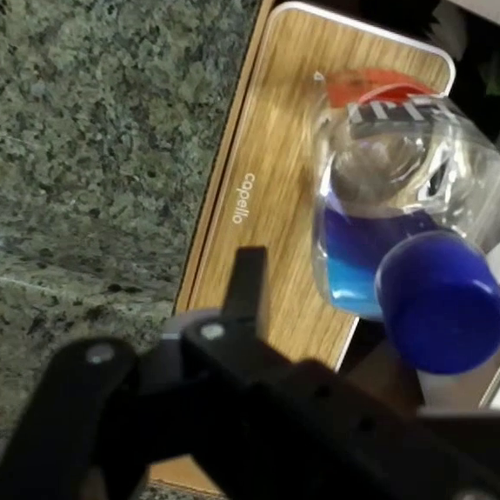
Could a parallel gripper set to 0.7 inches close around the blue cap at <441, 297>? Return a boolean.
false
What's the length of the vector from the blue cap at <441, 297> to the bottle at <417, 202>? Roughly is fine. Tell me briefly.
The blue cap at <441, 297> and the bottle at <417, 202> are 2 inches apart.
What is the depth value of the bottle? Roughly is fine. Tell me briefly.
The range from the camera to the bottle is 8 inches.
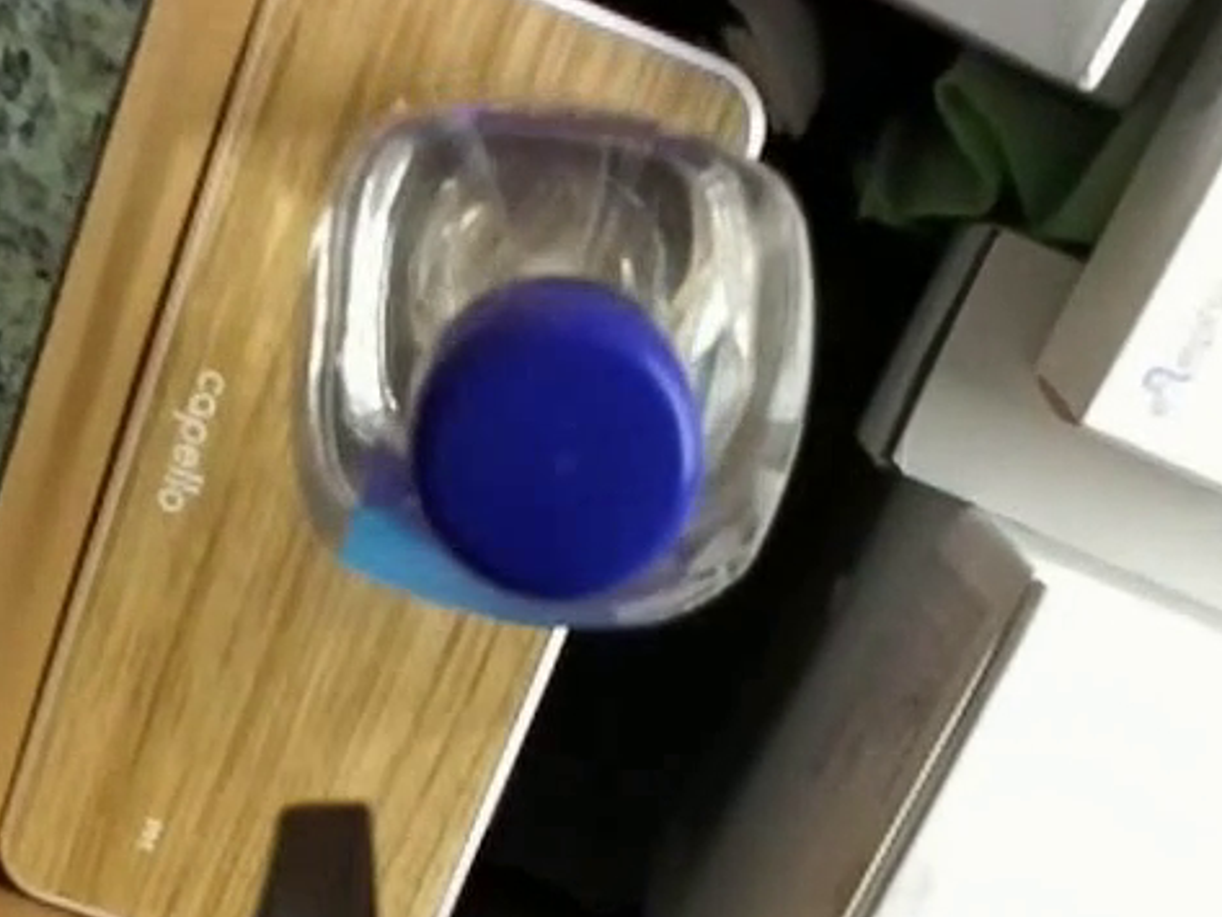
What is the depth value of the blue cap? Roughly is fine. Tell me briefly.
The range from the camera to the blue cap is 7 inches.
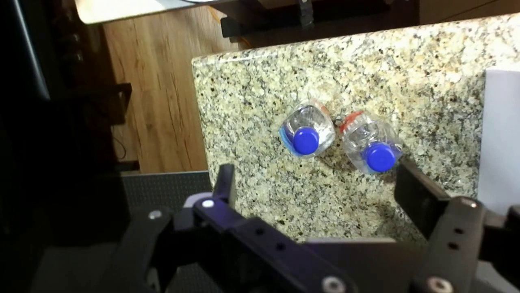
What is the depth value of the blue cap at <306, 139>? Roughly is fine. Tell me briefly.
The range from the camera to the blue cap at <306, 139> is 13 inches.
